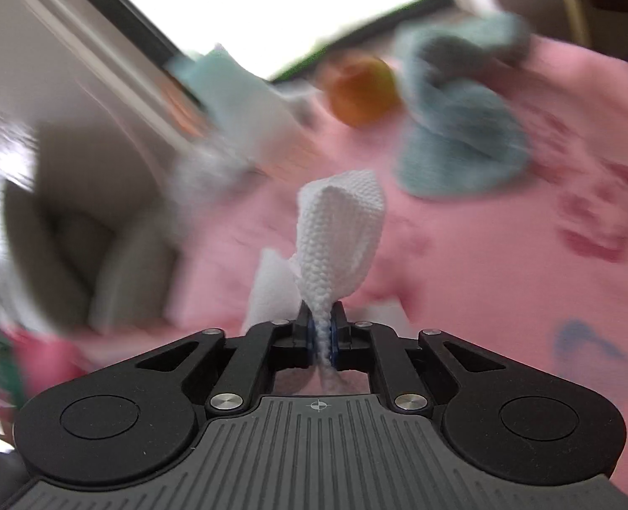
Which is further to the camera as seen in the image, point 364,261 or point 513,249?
point 513,249

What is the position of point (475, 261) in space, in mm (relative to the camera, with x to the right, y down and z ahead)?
(92, 4, 161)

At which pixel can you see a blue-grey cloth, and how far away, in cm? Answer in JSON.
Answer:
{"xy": [462, 144], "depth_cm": 19.1}

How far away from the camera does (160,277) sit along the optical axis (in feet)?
1.384

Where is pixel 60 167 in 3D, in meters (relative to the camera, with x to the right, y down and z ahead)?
(-0.534, -0.173, 0.475)

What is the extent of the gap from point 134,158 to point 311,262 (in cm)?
51.4

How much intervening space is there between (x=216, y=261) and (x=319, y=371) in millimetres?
247

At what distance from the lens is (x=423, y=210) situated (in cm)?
20.1

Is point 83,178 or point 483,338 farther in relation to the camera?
point 83,178

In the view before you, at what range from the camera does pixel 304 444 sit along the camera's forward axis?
0.047 m

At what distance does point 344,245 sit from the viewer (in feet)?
0.403

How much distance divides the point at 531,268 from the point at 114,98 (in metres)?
0.553

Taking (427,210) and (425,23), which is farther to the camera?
(425,23)

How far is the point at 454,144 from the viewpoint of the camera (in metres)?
0.196

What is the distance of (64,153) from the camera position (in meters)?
0.447

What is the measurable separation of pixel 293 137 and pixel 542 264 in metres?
0.241

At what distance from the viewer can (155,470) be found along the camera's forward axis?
3.8 centimetres

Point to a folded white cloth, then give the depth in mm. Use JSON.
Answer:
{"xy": [341, 236], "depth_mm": 122}

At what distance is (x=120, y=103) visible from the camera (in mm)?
383
